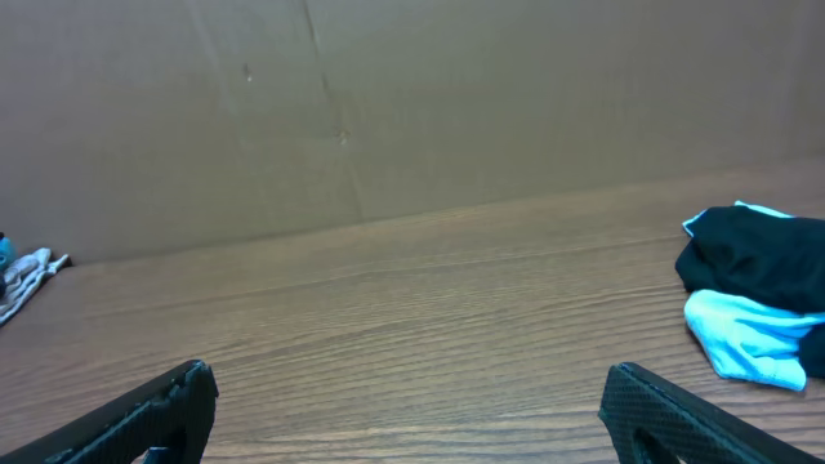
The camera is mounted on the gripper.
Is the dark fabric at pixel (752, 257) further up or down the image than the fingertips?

In the image, the dark fabric at pixel (752, 257) appears further up.

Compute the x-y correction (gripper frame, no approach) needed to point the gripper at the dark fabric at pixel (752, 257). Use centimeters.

To line the gripper up with the dark fabric at pixel (752, 257) in its own frame, it should move 27.9 cm to the right and 8.9 cm down.

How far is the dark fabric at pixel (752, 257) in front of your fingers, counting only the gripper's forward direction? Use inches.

Looks like 9.0 in.

